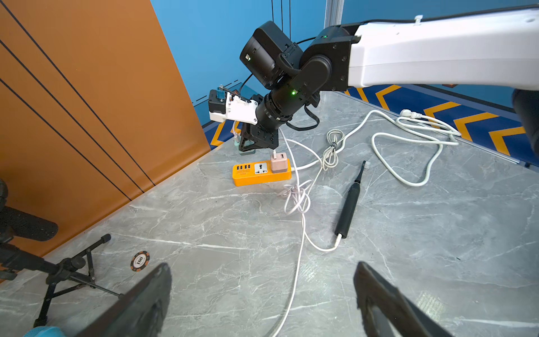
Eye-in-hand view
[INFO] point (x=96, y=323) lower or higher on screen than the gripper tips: Lower
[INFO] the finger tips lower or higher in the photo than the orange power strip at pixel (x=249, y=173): Lower
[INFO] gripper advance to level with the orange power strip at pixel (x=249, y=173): 37.8 centimeters
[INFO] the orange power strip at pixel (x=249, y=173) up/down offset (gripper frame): Down by 15.8 centimeters
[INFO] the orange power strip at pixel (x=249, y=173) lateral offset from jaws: Left by 3.7 centimeters
